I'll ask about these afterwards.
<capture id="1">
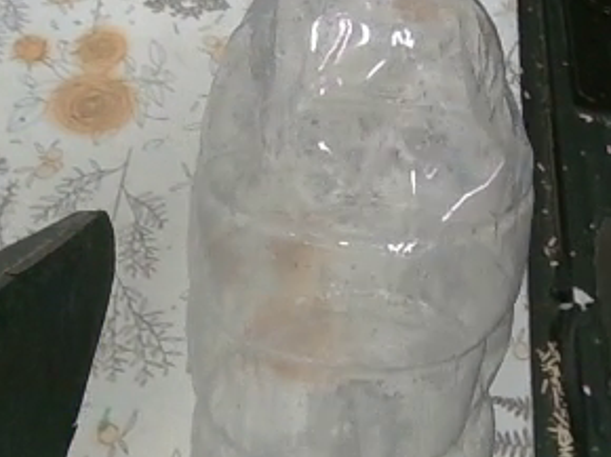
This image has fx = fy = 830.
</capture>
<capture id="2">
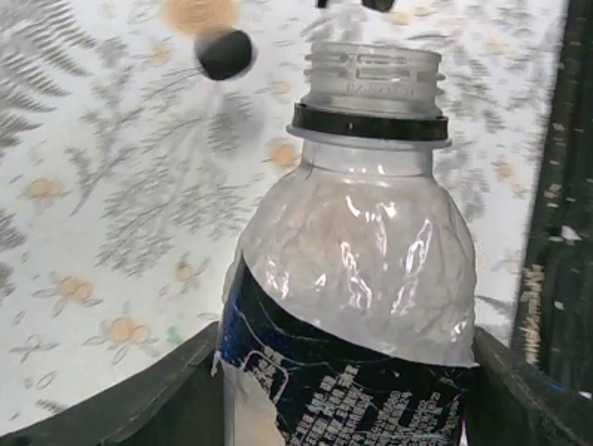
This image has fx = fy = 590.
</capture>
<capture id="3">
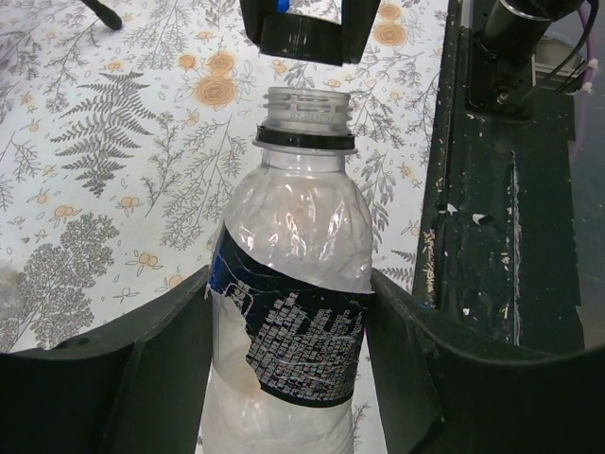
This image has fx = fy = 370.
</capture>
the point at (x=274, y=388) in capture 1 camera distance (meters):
0.14
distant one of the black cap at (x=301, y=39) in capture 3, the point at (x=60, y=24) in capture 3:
point at (x=60, y=24) in capture 3
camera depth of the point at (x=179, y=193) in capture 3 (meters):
0.35
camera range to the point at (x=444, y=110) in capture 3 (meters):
0.40
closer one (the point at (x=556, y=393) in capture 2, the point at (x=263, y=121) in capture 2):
point at (x=556, y=393) in capture 2
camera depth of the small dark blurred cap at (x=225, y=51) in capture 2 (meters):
0.37
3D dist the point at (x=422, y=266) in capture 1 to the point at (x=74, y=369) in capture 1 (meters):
0.06
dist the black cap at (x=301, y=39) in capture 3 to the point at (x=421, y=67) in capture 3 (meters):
0.36
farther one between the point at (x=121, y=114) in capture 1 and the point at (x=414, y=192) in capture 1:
point at (x=121, y=114) in capture 1
